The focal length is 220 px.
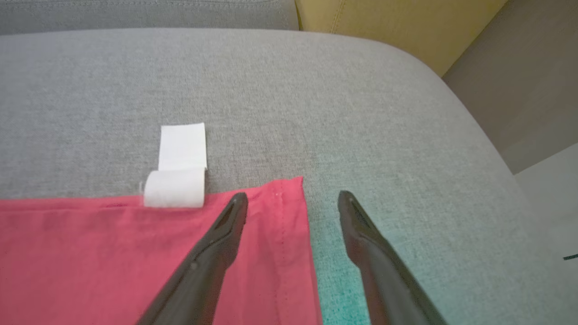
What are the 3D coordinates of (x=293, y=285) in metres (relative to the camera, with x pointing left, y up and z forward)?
(-0.002, -0.056, 0.098)

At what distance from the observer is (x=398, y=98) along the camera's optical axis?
0.683 ft

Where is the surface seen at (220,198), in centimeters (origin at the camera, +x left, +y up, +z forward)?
(3.7, -1.9, 12.0)

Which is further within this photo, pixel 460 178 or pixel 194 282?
pixel 460 178

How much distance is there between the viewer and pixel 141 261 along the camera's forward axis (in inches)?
3.65

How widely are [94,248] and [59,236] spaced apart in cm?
1.7

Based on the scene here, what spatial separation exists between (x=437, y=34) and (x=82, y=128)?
1.552 feet

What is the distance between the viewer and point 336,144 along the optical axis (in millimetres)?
159

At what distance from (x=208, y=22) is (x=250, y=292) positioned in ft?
1.167

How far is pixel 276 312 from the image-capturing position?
0.091 meters

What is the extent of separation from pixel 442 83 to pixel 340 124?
18.3cm

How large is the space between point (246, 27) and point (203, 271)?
1.201 ft

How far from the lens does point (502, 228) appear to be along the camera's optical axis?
0.153 meters

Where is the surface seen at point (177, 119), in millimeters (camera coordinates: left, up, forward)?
(71, 27, 146)

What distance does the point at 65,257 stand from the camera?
88 millimetres

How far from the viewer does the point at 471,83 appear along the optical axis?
1.434ft

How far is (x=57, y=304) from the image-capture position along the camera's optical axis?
79mm

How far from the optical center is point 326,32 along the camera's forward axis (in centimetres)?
36.8

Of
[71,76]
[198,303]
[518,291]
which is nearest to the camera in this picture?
[198,303]

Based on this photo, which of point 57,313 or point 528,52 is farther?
point 528,52

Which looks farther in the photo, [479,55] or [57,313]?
[479,55]

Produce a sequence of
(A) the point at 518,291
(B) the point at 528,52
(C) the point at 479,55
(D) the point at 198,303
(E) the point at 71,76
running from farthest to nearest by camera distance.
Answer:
(C) the point at 479,55, (B) the point at 528,52, (E) the point at 71,76, (A) the point at 518,291, (D) the point at 198,303

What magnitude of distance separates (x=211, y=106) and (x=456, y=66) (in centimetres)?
51.4
